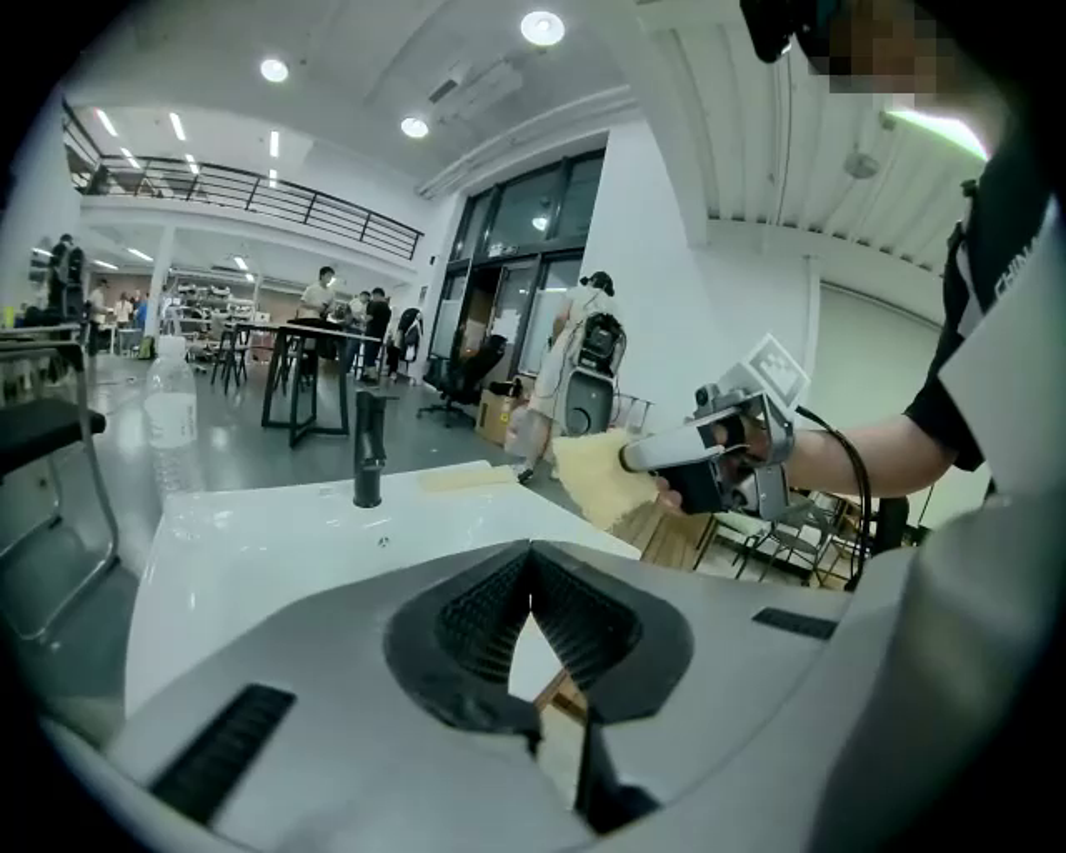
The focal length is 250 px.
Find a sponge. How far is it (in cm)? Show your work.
Location: (602, 487)
Endpoints: (585, 436), (625, 513)
Size in pixels = sqrt((625 - 585)^2 + (513 - 436)^2) = 87 px
True size: about 7.3 cm
Depth = focal length * true size / size in pixels = 250 * 7.3 / 87 = 21.0 cm
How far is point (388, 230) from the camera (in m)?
4.372
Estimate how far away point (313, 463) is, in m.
1.189
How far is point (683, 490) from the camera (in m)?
0.212
